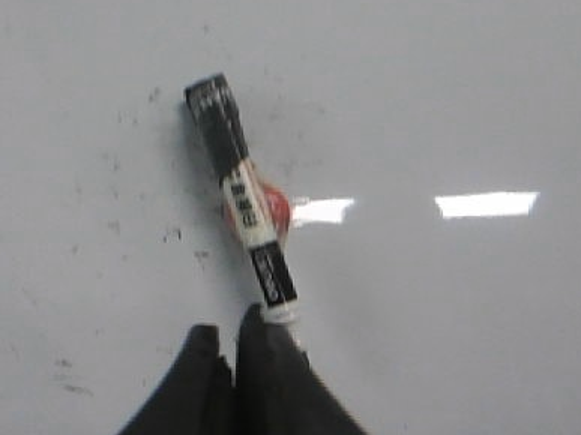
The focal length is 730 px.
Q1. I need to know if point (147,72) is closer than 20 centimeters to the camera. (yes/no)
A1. No.

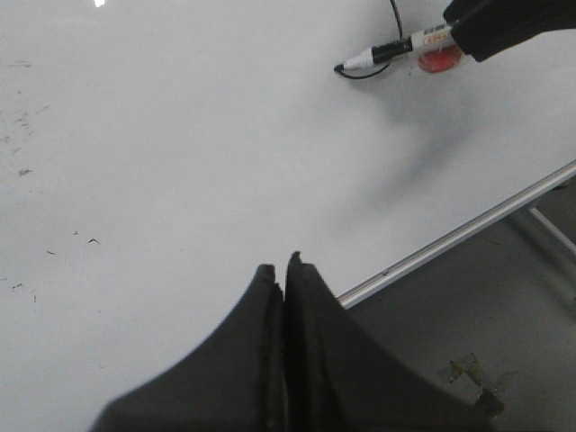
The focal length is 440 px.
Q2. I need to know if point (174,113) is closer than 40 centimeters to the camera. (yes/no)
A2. Yes.

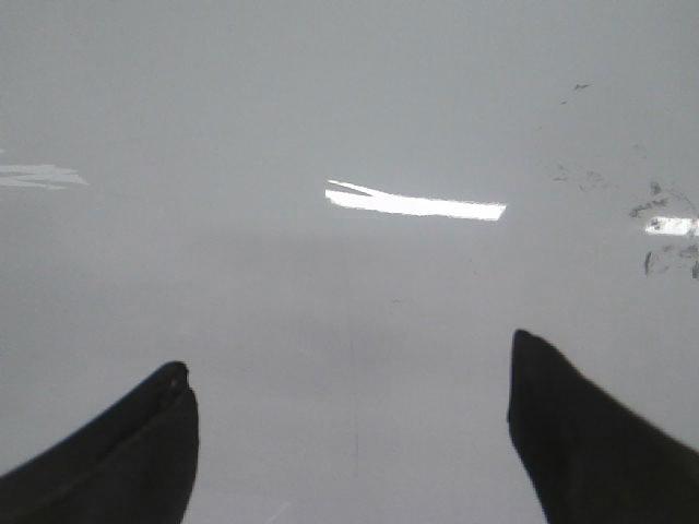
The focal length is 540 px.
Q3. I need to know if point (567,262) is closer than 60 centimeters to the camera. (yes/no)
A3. Yes.

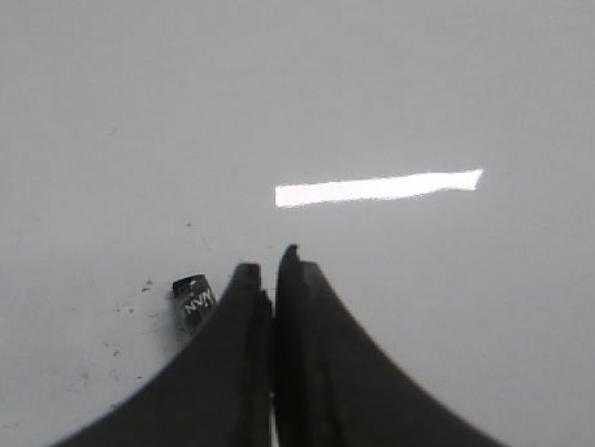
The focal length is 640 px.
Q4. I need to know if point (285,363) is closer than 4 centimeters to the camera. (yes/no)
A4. No.

